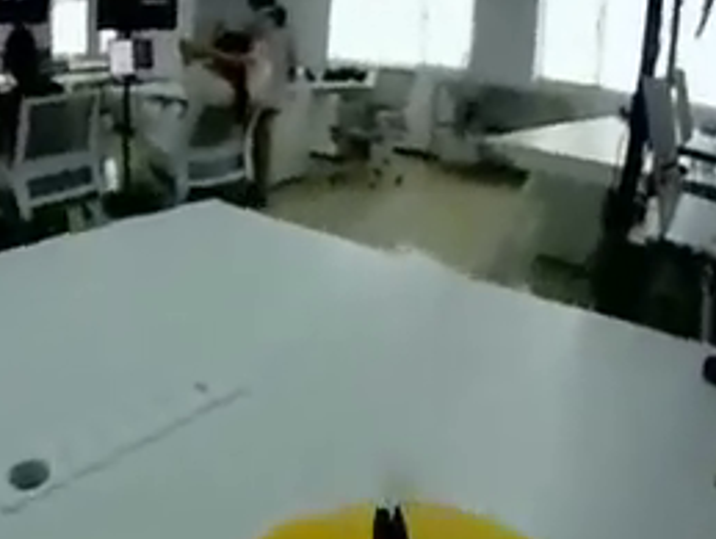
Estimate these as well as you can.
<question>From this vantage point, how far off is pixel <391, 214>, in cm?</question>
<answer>386.9</answer>
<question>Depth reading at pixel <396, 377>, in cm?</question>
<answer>65.3</answer>
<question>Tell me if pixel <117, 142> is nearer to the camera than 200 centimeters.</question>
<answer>No</answer>
